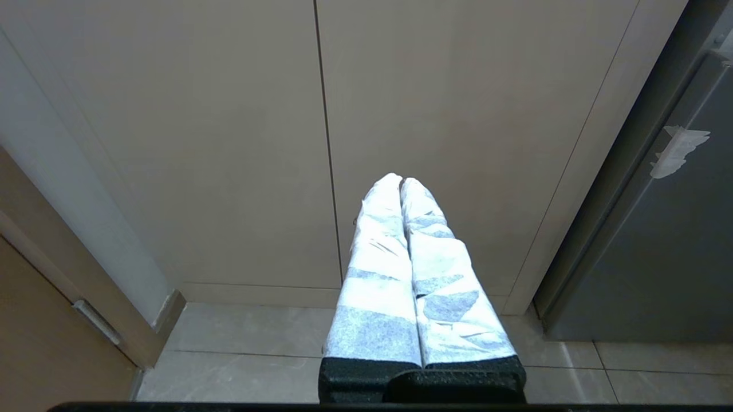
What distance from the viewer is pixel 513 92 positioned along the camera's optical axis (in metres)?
0.712

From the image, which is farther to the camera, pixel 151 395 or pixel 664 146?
pixel 151 395

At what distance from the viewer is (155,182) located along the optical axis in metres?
0.961

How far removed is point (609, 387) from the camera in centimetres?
97.7

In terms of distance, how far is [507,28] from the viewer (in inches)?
25.11

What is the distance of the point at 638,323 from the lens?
0.981 metres

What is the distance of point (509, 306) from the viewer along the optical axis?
1.156 m

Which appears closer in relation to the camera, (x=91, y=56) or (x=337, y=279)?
(x=91, y=56)

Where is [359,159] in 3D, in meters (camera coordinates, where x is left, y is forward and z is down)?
(0.018, 0.854, -0.118)

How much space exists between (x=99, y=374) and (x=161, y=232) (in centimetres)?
42.1

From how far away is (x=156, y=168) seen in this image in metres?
0.927

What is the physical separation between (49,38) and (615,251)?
1.245 m

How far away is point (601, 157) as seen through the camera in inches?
30.82

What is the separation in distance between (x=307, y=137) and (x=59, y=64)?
1.718ft

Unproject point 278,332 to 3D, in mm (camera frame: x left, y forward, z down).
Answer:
(291, 1211, 396)

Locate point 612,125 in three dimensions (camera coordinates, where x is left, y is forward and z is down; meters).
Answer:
(-0.489, 0.736, -0.172)

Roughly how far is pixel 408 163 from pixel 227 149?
16.67 inches

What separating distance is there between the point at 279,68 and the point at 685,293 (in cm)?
106.6

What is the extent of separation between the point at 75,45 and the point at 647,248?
1.252 meters

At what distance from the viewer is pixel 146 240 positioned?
112.1cm

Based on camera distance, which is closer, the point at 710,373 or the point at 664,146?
the point at 664,146
